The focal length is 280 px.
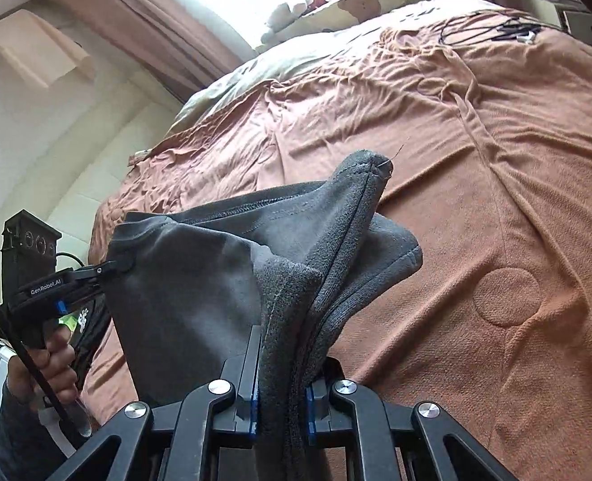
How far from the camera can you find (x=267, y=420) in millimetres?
79

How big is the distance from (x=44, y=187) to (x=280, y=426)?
1.628 metres

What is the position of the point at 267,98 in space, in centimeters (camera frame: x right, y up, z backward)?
(-7.8, 41.2, -74.9)

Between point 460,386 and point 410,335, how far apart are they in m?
0.053

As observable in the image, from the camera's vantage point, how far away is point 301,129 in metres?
0.517

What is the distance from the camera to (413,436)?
0.060m

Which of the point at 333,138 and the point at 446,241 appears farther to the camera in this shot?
the point at 333,138

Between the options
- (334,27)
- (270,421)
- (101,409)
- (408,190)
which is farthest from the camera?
(334,27)

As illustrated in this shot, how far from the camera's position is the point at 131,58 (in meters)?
1.264

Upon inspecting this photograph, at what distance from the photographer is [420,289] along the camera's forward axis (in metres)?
0.198

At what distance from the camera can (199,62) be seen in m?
1.389

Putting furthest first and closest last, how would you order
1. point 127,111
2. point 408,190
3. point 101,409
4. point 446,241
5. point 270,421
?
point 127,111 → point 101,409 → point 408,190 → point 446,241 → point 270,421

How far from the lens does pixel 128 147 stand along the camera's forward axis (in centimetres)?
146.2

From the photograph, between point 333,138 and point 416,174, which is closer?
point 416,174

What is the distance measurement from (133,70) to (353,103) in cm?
165.3

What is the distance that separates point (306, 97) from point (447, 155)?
1.369 ft

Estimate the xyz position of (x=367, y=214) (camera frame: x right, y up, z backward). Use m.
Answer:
(0.026, 0.010, -0.102)

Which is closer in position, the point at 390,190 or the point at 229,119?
the point at 390,190

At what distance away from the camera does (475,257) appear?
185mm

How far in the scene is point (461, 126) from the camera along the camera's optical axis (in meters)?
0.283

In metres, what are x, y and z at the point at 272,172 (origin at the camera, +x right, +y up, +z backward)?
(-0.041, 0.122, -0.497)

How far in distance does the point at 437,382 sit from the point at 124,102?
6.739 ft

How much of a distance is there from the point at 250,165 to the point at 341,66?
35.2cm
